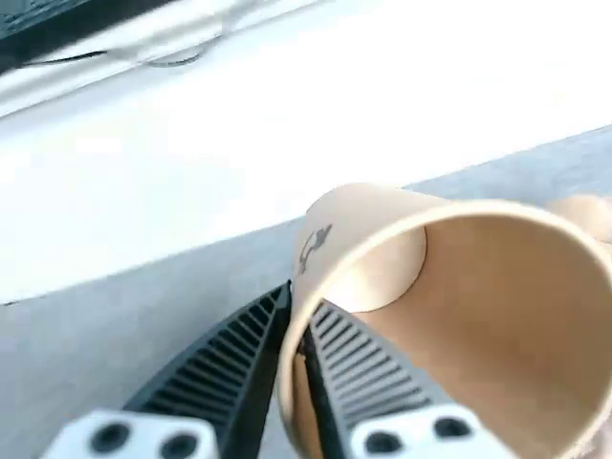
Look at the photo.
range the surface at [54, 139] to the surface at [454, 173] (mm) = 393
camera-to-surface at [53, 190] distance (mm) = 430
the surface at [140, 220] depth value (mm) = 480
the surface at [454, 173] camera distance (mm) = 466
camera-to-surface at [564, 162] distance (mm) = 437
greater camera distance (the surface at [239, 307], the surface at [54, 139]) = surface at [239, 307]
